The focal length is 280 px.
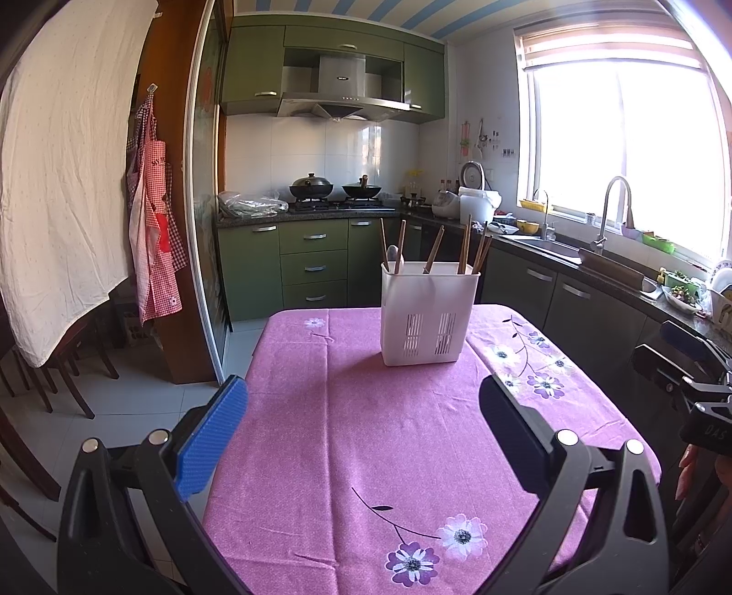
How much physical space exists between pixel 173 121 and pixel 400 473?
1.397m

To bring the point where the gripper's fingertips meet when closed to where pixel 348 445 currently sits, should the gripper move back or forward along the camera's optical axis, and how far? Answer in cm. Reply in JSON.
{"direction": "forward", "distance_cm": 16.9}

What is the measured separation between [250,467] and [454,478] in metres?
0.225

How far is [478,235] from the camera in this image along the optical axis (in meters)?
1.240

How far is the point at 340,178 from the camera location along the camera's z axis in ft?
7.231

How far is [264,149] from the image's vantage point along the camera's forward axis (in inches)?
74.60

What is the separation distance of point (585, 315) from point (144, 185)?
1.761m

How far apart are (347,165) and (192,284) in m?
1.656

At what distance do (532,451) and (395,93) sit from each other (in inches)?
96.12

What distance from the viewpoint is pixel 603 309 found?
683 mm

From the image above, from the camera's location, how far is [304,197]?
189.7cm

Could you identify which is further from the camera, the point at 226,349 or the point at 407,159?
the point at 407,159

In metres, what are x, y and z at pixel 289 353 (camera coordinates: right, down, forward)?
(-0.126, 0.091, 0.470)

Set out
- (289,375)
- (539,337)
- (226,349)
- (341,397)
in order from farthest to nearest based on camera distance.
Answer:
(226,349) > (539,337) > (289,375) > (341,397)

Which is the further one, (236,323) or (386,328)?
(236,323)

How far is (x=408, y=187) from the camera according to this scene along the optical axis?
7.763ft

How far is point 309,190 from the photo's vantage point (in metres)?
1.823

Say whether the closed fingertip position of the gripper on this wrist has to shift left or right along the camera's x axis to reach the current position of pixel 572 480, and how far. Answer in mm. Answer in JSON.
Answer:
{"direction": "right", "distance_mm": 54}

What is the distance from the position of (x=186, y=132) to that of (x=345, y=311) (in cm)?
101.4

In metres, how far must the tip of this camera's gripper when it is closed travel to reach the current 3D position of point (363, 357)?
0.340

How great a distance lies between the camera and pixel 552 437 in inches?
2.54

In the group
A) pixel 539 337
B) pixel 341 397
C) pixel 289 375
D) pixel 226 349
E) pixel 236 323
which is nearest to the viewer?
pixel 341 397

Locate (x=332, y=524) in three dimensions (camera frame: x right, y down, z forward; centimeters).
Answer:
(-2.8, 21.1, 20.2)

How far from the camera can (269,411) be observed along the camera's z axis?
0.340 metres

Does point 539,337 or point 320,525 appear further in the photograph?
point 539,337

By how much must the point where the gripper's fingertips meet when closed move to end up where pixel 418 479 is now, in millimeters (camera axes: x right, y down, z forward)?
(60, 157, 122)

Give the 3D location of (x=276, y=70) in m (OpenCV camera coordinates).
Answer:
(-0.588, -1.574, 1.378)
